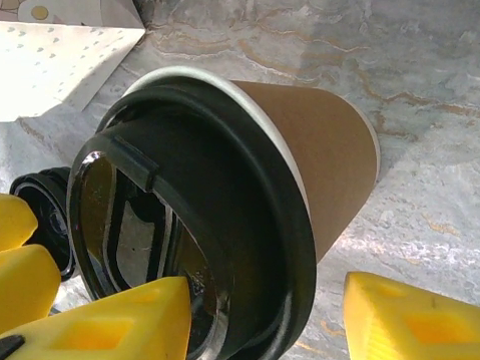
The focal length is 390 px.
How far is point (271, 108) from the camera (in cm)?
10.7
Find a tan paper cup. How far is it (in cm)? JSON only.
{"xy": [325, 139], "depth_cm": 12.4}
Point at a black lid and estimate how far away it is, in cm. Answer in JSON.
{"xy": [184, 190], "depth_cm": 8.6}
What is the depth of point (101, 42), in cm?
23.9
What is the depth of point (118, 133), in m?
0.096
